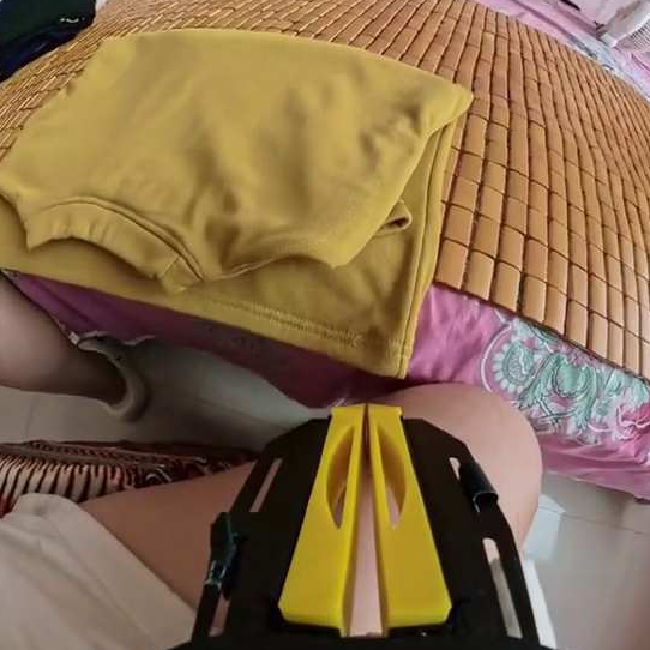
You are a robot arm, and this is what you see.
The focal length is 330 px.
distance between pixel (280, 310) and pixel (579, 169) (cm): 37.4
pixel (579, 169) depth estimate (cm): 30.7
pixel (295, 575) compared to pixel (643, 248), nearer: pixel (295, 575)
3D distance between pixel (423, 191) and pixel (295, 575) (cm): 25.3
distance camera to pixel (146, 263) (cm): 23.4
